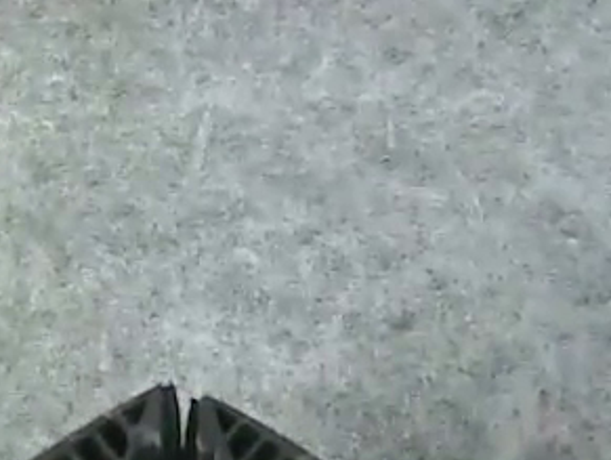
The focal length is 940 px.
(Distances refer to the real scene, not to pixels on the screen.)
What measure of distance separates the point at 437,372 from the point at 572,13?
9.4 cm

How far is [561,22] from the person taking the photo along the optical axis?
0.223 meters

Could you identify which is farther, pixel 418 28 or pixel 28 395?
pixel 418 28

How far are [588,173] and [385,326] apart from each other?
0.055 meters

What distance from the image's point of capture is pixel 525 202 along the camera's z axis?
200 mm

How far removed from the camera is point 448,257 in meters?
0.195

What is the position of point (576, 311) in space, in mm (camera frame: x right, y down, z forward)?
(52, 16, 187)

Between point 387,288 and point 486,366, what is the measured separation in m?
0.025

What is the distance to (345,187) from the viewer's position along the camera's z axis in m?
0.205

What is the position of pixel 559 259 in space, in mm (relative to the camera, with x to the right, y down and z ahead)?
(51, 6, 193)

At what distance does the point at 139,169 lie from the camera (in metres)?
0.211

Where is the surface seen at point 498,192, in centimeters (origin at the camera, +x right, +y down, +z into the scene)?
(4.0, -0.8, 20.2)

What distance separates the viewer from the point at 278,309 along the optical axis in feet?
0.629

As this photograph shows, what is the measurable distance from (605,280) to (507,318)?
0.83 inches

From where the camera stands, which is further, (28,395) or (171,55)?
(171,55)

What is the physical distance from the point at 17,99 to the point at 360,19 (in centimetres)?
8.4

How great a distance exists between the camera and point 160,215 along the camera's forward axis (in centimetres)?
20.5

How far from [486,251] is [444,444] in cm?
4.2

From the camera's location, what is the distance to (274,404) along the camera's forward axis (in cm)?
18.2

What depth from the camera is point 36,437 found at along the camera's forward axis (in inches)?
7.14
